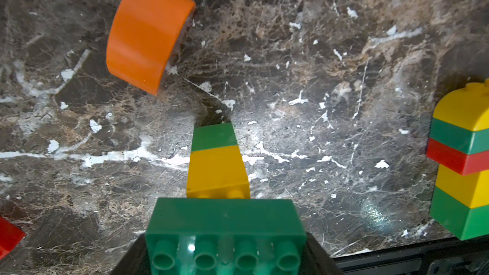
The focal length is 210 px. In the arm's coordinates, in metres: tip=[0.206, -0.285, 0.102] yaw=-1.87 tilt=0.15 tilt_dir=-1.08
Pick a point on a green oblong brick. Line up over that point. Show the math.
Green oblong brick: pixel (216, 136)
Where the gripper would land: (222, 245)
Error right in the picture ~ 0.002 m
Error up in the picture ~ 0.021 m
Picture right, in the arm's axes = (cos(yaw), sin(yaw)) = (cos(-1.87), sin(-1.87)) = (-0.295, -0.956)
Picture up, in the arm's axes = (-sin(yaw), cos(yaw)) = (0.956, -0.295)
Move = error right * picture right + error up * picture up = 0.002 * (-0.295, -0.956) + 0.021 * (0.956, -0.295) = (0.019, -0.008) m
New position = tip + move = (0.206, -0.285) + (0.019, -0.008) = (0.225, -0.293) m
Distance to move = sqrt(0.019**2 + (-0.008)**2) = 0.021 m
Lined up already (within 0.02 m)? 0.021 >= 0.02, so no
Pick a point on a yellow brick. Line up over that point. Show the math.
Yellow brick: pixel (217, 177)
Where the gripper would land: (222, 245)
Error right in the picture ~ 0.000 m
Error up in the picture ~ 0.018 m
Picture right, in the arm's axes = (cos(yaw), sin(yaw)) = (cos(-1.87), sin(-1.87)) = (-0.295, -0.956)
Picture up, in the arm's axes = (-sin(yaw), cos(yaw)) = (0.956, -0.295)
Move = error right * picture right + error up * picture up = 0.000 * (-0.295, -0.956) + 0.018 * (0.956, -0.295) = (0.017, -0.005) m
New position = tip + move = (0.206, -0.285) + (0.017, -0.005) = (0.223, -0.290) m
Distance to move = sqrt(0.017**2 + (-0.005)**2) = 0.018 m
Lined up already (within 0.02 m)? 0.018 < 0.02, so yes
